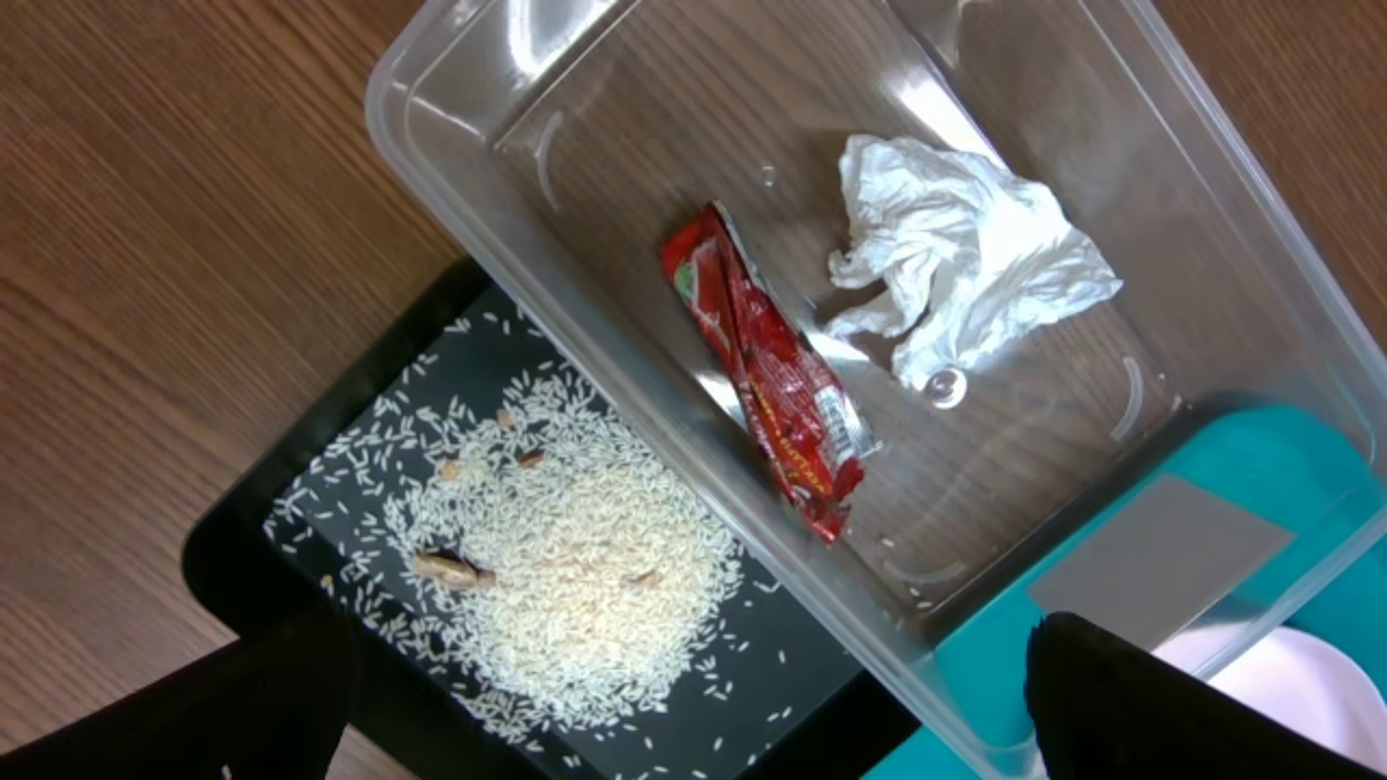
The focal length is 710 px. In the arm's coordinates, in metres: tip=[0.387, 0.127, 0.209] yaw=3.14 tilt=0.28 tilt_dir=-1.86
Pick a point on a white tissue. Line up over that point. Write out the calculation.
White tissue: at (976, 250)
Going straight down, the gripper lands at: (662, 428)
Offset right in the picture: about 0.112 m
Offset up in the picture: about 0.055 m
Picture right, in the arm's axes = (cos(yaw), sin(yaw)) = (cos(3.14), sin(3.14)) = (-1.000, 0.002)
Picture up, in the arm's axes = (-sin(yaw), cos(yaw)) = (-0.002, -1.000)
Move = offset right * picture right + offset up * picture up = 0.112 * (-1.000, 0.002) + 0.055 * (-0.002, -1.000) = (-0.112, -0.055) m
New position = tip + move = (0.387, 0.127) + (-0.112, -0.055) = (0.275, 0.072) m
Length of the move = sqrt((-0.112)^2 + (-0.055)^2) = 0.125 m
Already lined up (within 0.02 m)? 0.125 >= 0.02, so no
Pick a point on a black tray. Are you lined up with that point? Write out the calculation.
Black tray: at (850, 724)
Going straight down, the gripper lands at: (662, 428)
Offset right in the picture: about 0.092 m
Offset up in the picture: about -0.165 m
Picture right, in the arm's axes = (cos(yaw), sin(yaw)) = (cos(3.14), sin(3.14)) = (-1.000, 0.002)
Picture up, in the arm's axes = (-sin(yaw), cos(yaw)) = (-0.002, -1.000)
Move = offset right * picture right + offset up * picture up = 0.092 * (-1.000, 0.002) + (-0.165) * (-0.002, -1.000) = (-0.092, 0.165) m
New position = tip + move = (0.387, 0.127) + (-0.092, 0.165) = (0.295, 0.292) m
Length of the move = sqrt((-0.092)^2 + 0.165^2) = 0.189 m
Lined up (within 0.02 m)? 0.189 >= 0.02, so no
